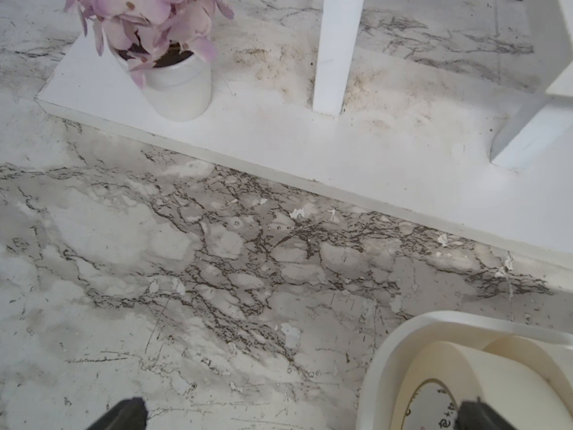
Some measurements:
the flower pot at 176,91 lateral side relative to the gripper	Left.
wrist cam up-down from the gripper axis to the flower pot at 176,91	6.4 cm up.
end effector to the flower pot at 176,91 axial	19.2 cm.
